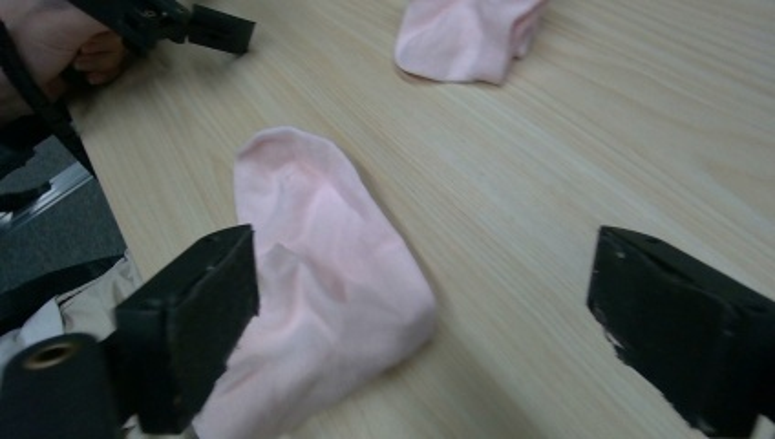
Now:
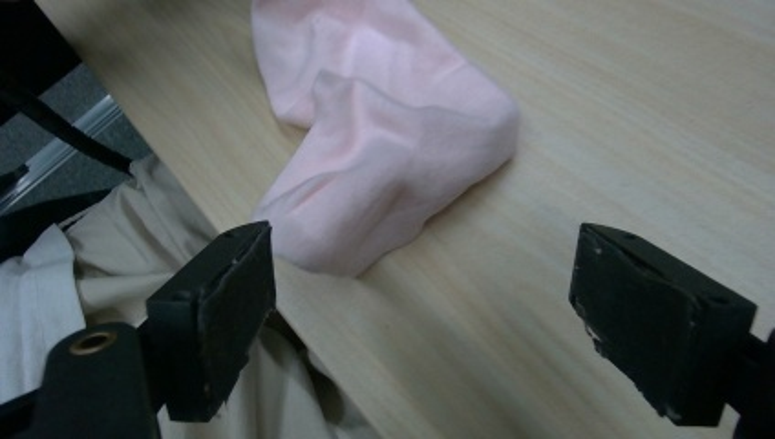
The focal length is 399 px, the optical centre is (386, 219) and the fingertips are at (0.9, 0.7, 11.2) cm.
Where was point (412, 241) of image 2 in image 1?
[336, 405]
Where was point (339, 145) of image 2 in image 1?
[279, 321]
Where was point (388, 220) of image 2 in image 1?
[307, 400]
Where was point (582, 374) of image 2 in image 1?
out of view
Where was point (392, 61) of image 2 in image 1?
[345, 225]
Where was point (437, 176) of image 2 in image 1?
[353, 366]
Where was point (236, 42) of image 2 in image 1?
[222, 176]
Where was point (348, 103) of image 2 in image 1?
[291, 285]
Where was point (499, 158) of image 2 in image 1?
[412, 346]
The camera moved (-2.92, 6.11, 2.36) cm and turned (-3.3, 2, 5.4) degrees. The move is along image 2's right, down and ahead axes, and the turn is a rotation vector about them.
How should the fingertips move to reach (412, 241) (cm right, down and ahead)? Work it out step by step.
In image 1: (336, 405)
Lens distortion: small
Without the rotation = (336, 405) rotated by (3.3, -2, -5.4) degrees = (340, 383)
Parallax in y = 383 − 241 = 142 px
Pixels from centre = 383 − 219 = 164 px
Depth = (focal length × move down − pixels from centre × move ahead) / parallax = (399 × 6.11 − 164 × 2.36) / 142 = (2437.89 − 387.04) / 142 = 2050.85 / 142 = 14.4 cm
Right of the camera = (x − centre x) × depth / focal length = (412 − 386) × 14.4 / 399 = 0.9 cm
Down from the camera = (y − centre y) × depth / focal length = (241 − 219) × 14.4 / 399 = 0.8 cm
Offset = (right, down, depth) − fingertips = (0.9, 0.8, 14.4) − (0.9, 0.7, 11.2) = (0.0, 0.1, 3.2) cm
If I closed now, would that point be between the fingertips? no
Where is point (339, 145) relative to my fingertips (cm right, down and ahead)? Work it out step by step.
In image 1: (279, 321)
Lens distortion: small
Without the rotation = (279, 321) rotated by (3.3, -2, -5.4) degrees = (275, 308)
Parallax in y = 308 − 145 = 163 px
Pixels from centre = 308 − 219 = 89 px
Depth = (focal length × move down − pixels from centre × move ahead) / parallax = (399 × 6.11 − 89 × 2.36) / 163 = (2437.89 − 210.04) / 163 = 2227.85 / 163 = 13.7 cm
Right of the camera = (x − centre x) × depth / focal length = (339 − 386) × 13.7 / 399 = -1.6 cm
Down from the camera = (y − centre y) × depth / focal length = (145 − 219) × 13.7 / 399 = -2.5 cm
Offset = (right, down, depth) − fingertips = (-1.6, -2.5, 13.7) − (0.9, 0.7, 11.2) = (-2.5, -3.2, 2.5) cm
If I closed now, would that point be between the fingertips? no
